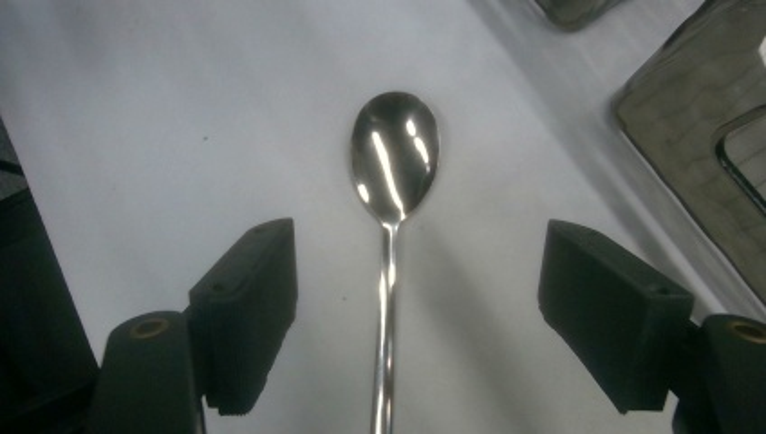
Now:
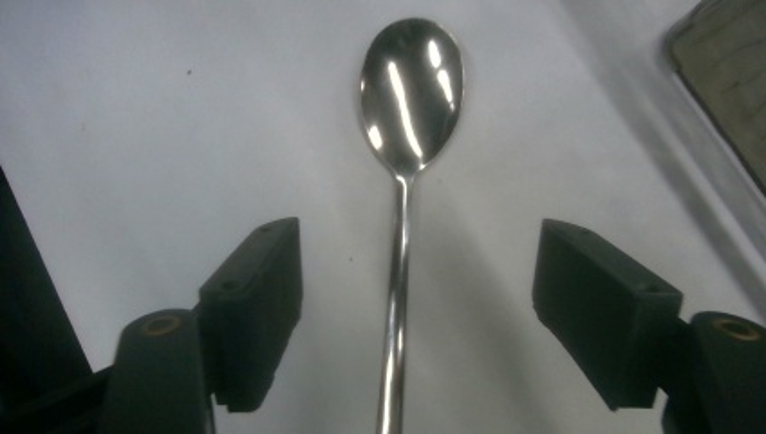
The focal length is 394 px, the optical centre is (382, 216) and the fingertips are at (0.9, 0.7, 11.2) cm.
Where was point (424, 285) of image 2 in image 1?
[412, 312]
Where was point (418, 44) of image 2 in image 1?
[399, 112]
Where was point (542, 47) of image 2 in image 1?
[507, 111]
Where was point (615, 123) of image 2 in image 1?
[573, 175]
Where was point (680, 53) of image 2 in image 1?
[624, 114]
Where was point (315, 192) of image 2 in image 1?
[312, 239]
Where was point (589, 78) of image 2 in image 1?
[549, 136]
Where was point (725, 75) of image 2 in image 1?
[661, 133]
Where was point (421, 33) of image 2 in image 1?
[402, 103]
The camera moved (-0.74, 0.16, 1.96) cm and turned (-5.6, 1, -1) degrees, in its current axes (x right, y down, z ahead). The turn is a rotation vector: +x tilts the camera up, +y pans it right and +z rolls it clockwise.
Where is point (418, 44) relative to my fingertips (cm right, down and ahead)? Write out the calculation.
In image 1: (399, 112)
Lens distortion: small
Without the rotation = (399, 112) rotated by (5.6, -1, 1) degrees = (395, 70)
Disparity in y = 70 − 44 = 26 px
Pixels from centre = 70 − 216 = -146 px
Depth = (focal length × move down − pixels from centre × move ahead) / disparity = (394 × 0.16 − (-146) × 1.96) / 26 = (63.04 − (-286.16)) / 26 = 349.2 / 26 = 13.4 cm
Right of the camera = (x − centre x) × depth / focal length = (418 − 382) × 13.4 / 394 = 1.2 cm
Down from the camera = (y − centre y) × depth / focal length = (44 − 216) × 13.4 / 394 = -5.8 cm
From the fingertips = (right, down, depth) − fingertips = (1.2, -5.8, 13.4) − (0.9, 0.7, 11.2) = (0.3, -6.5, 2.2) cm
Between the fingers? no
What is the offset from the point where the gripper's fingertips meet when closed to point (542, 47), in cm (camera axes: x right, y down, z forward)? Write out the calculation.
In image 1: (507, 111)
Lens distortion: small
Without the rotation = (507, 111) rotated by (5.6, -1, 1) degrees = (505, 71)
Disparity in x = 505 − 542 = -37 px
Pixels from centre = 505 − 382 = 123 px
Depth = (focal length × move right − pixels from centre × move ahead) / disparity = (394 × (-0.74) − 123 × 1.96) / (-37) = (-291.56 − 241.08) / (-37) = -532.64 / (-37) = 14.4 cm
Right of the camera = (x − centre x) × depth / focal length = (542 − 382) × 14.4 / 394 = 5.8 cm
Down from the camera = (y − centre y) × depth / focal length = (47 − 216) × 14.4 / 394 = -6.2 cm
From the fingertips = (right, down, depth) − fingertips = (5.8, -6.2, 14.4) − (0.9, 0.7, 11.2) = (4.9, -6.9, 3.2) cm
Between the fingers? no
